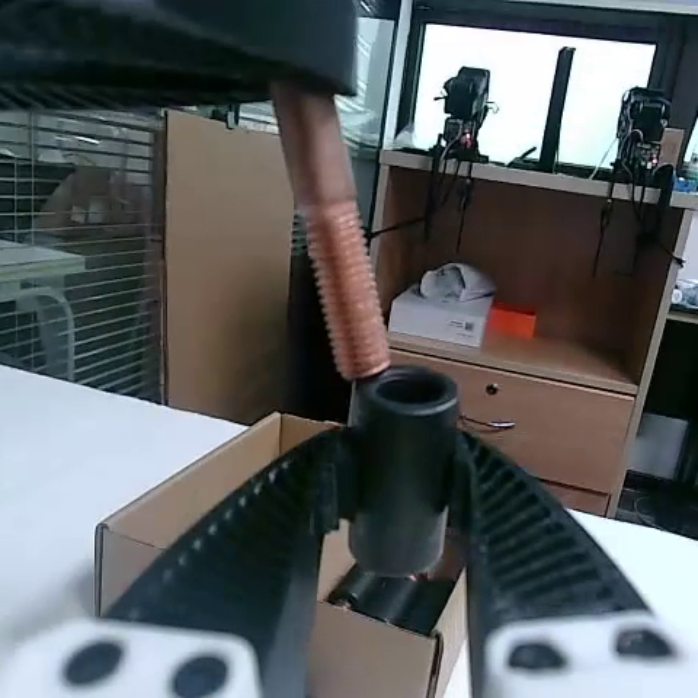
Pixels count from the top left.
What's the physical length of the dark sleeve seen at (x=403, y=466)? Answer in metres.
around 0.042 metres
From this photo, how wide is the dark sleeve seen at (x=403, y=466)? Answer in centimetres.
around 1.8 centimetres
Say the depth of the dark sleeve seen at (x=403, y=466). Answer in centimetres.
around 12.4 centimetres
